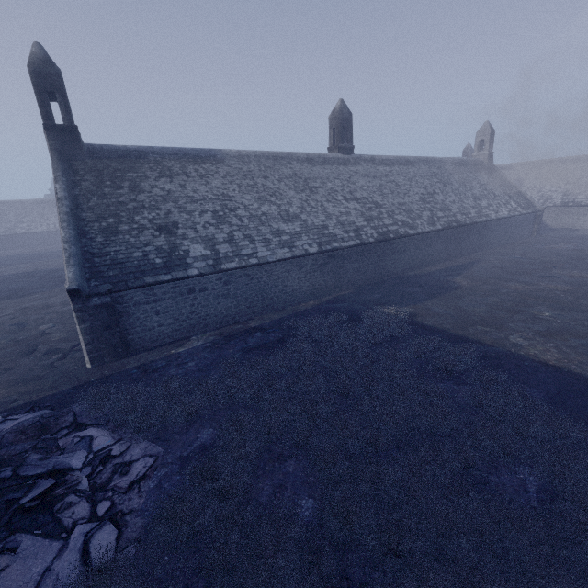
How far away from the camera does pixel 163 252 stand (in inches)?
520

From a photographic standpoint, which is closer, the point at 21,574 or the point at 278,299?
the point at 21,574

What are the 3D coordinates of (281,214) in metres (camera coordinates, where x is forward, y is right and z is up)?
(17.41, -0.73, 4.71)

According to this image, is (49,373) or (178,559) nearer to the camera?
(178,559)

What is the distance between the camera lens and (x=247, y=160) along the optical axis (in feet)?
63.8

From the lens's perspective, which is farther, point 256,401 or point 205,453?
point 256,401

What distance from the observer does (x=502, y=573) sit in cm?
434

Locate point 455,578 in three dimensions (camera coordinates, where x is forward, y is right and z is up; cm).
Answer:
(452, 248, -437)

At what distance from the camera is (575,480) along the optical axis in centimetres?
579

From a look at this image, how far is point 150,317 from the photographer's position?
12.6m

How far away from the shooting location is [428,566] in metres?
4.57

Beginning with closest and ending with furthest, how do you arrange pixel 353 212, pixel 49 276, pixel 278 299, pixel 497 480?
pixel 497 480
pixel 278 299
pixel 353 212
pixel 49 276

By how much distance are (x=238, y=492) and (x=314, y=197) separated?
56.8ft

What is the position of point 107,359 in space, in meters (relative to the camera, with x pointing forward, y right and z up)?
(11.75, -7.44, -2.63)

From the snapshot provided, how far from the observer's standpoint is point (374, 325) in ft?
42.5

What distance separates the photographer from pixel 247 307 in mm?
15188

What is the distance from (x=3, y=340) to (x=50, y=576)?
14701 mm

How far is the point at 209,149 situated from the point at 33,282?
2209 cm

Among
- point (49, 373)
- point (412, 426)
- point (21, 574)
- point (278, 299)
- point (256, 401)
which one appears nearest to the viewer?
point (21, 574)

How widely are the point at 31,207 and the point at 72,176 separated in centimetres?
6338

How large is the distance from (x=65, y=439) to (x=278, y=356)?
6.36 meters

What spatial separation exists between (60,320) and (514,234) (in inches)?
1594

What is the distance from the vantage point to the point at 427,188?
26.4 metres
